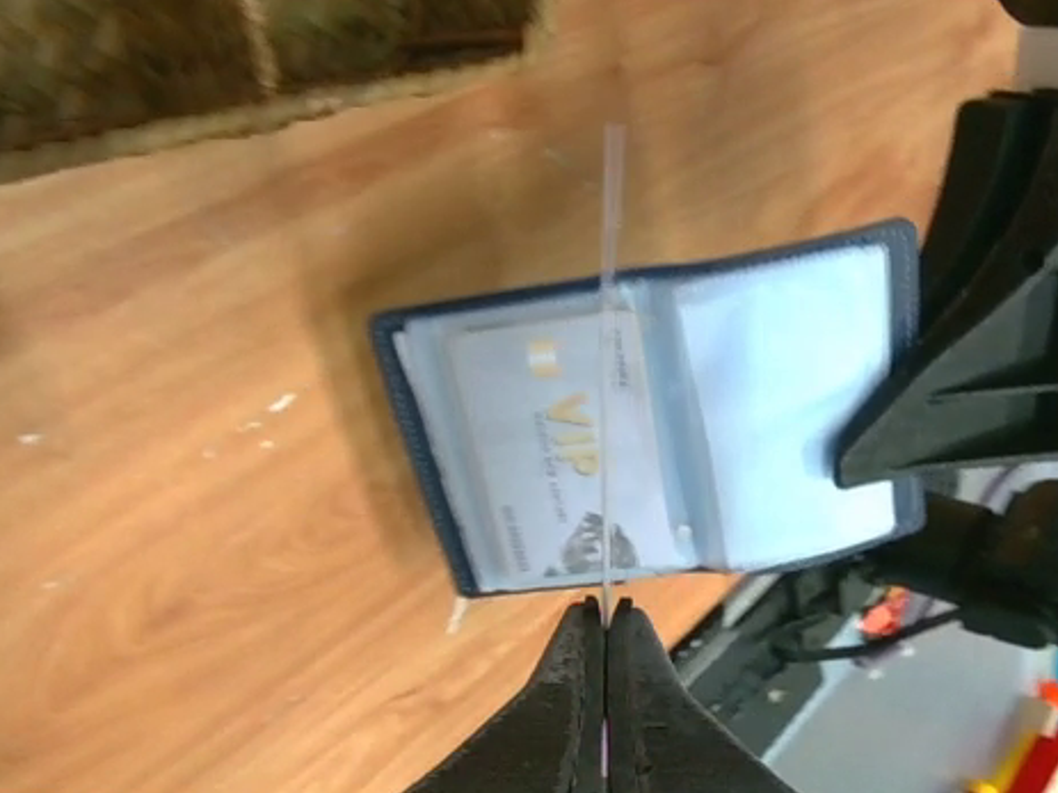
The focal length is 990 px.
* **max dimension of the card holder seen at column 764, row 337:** 14 centimeters.
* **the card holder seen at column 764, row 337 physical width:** 9 centimeters.
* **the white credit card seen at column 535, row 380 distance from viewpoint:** 28 centimeters.
